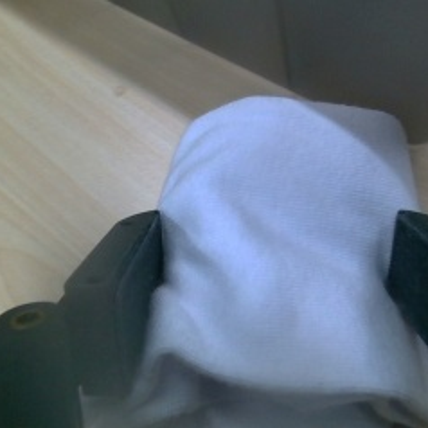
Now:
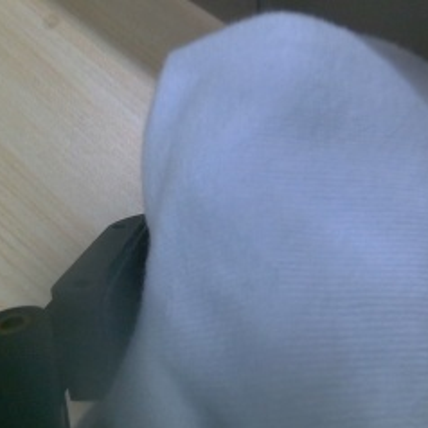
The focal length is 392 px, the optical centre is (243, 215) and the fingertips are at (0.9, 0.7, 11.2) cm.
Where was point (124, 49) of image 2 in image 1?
[179, 106]
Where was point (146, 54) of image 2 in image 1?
[197, 109]
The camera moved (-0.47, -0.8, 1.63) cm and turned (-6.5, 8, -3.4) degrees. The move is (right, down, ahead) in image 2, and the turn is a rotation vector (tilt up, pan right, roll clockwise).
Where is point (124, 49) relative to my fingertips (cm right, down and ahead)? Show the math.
In image 1: (179, 106)
Lens distortion: small
With the camera's turn undone = (179, 106) rotated by (6.5, -8, 3.4) degrees = (126, 46)
Parallax in y = 46 - 49 = -3 px, too small to triangulate
Estimated depth: about 13.4 cm
Right of the camera = (x - centre x) * depth / focal length = (124 - 243) * 13.4 / 392 = -4.1 cm
Down from the camera = (y - centre y) * depth / focal length = (49 - 215) * 13.4 / 392 = -5.7 cm
Offset = (right, down, depth) - fingertips = (-4.1, -5.7, 13.4) - (0.9, 0.7, 11.2) = (-5.0, -6.4, 2.2) cm
If I closed now, would that point be between the fingertips? no
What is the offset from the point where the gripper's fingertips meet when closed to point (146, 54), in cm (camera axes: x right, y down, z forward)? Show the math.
In image 1: (197, 109)
Lens distortion: small
With the camera's turn undone = (197, 109) rotated by (6.5, -8, 3.4) degrees = (145, 52)
Parallax in y = 52 - 54 = -2 px, too small to triangulate
Estimated depth: about 13.3 cm
Right of the camera = (x - centre x) * depth / focal length = (146 - 243) * 13.3 / 392 = -3.3 cm
Down from the camera = (y - centre y) * depth / focal length = (54 - 215) * 13.3 / 392 = -5.5 cm
Offset = (right, down, depth) - fingertips = (-3.3, -5.5, 13.3) - (0.9, 0.7, 11.2) = (-4.2, -6.2, 2.1) cm
If I closed now, would that point be between the fingertips? no
